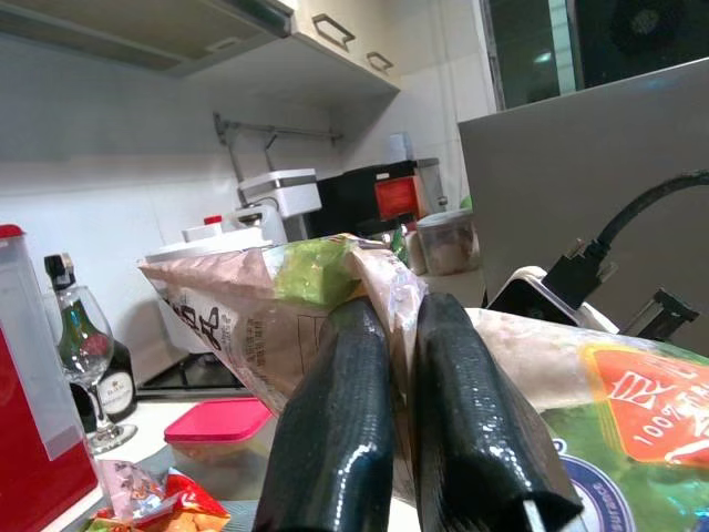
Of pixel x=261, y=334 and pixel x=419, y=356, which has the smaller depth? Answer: pixel x=419, y=356
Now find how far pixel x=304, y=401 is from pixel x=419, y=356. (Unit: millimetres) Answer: 22 millimeters
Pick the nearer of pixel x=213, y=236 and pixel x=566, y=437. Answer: pixel x=566, y=437
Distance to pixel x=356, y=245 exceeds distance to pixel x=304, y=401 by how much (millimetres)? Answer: 33 millimeters
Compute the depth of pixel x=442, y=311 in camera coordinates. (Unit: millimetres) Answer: 79 millimeters
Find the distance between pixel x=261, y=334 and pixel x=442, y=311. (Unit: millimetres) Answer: 51 millimeters
